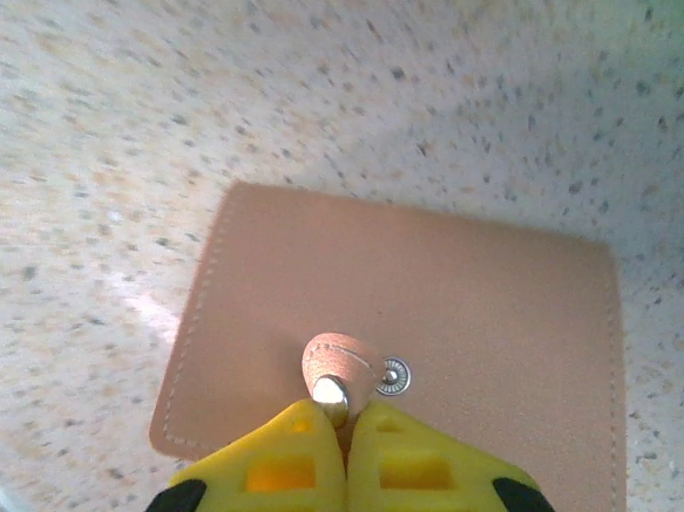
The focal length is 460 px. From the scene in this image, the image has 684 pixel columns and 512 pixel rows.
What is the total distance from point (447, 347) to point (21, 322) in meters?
0.141

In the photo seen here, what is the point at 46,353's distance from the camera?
0.153 meters

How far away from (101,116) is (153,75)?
2.2 cm

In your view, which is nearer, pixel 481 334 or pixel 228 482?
pixel 228 482

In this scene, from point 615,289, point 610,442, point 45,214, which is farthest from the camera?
point 45,214

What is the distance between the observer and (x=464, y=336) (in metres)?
0.112

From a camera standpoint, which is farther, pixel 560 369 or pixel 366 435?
pixel 560 369

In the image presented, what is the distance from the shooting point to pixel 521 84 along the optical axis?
5.35 inches

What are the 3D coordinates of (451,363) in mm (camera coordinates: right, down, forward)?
(26, 26, 108)

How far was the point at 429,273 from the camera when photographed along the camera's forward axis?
11.9cm

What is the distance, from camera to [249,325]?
0.110 metres

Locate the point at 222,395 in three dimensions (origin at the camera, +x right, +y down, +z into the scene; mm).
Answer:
(-27, 31, 103)

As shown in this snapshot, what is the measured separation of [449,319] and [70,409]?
0.422 feet

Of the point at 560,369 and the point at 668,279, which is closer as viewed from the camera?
the point at 560,369

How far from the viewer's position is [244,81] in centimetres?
14.5

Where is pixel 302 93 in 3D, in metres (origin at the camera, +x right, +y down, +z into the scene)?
(-0.012, -0.051, 0.143)

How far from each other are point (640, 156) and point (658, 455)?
0.287ft

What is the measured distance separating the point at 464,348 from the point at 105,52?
0.476 feet

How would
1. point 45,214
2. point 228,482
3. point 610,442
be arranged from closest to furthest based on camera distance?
1. point 228,482
2. point 610,442
3. point 45,214

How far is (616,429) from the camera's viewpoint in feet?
0.357

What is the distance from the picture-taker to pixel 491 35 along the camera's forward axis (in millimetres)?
137

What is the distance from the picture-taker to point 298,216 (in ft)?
0.421

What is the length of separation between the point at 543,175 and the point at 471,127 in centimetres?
2.6
